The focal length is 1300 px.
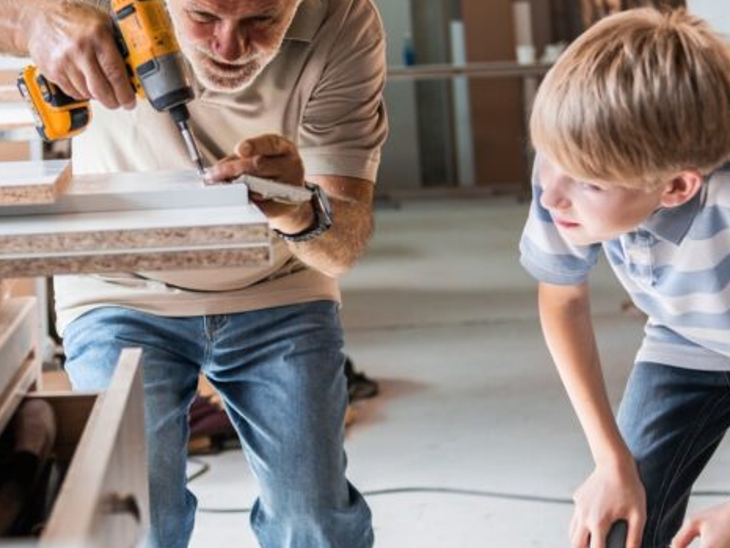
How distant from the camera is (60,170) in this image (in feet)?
4.96

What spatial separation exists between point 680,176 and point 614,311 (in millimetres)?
4147

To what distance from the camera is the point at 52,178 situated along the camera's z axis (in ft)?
4.59

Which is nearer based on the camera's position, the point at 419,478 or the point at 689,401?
the point at 689,401

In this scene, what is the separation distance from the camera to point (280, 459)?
1939 millimetres

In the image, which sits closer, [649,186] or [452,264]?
[649,186]

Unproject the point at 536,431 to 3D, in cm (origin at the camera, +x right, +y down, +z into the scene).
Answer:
(50, 46, 395)

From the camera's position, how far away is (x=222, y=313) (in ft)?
6.43

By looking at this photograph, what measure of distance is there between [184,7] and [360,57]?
34cm

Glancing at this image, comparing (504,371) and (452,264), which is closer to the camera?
(504,371)

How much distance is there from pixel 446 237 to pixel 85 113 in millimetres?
6136

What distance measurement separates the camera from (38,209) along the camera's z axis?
137cm

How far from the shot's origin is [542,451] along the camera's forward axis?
375 centimetres

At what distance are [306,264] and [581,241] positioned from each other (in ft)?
1.58

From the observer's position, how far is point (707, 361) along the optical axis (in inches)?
71.8

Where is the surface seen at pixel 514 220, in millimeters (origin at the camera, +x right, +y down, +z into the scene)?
(950, -348, 8474)

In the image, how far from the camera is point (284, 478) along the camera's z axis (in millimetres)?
1929

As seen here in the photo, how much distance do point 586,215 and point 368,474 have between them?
2.07 meters

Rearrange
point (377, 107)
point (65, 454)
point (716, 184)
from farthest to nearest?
point (377, 107) > point (716, 184) > point (65, 454)

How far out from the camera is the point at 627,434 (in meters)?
1.86

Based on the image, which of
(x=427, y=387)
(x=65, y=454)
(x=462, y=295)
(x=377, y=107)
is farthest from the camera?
(x=462, y=295)

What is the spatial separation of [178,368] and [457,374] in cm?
277

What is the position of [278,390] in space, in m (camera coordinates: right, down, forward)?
(-0.13, 0.17, 1.97)
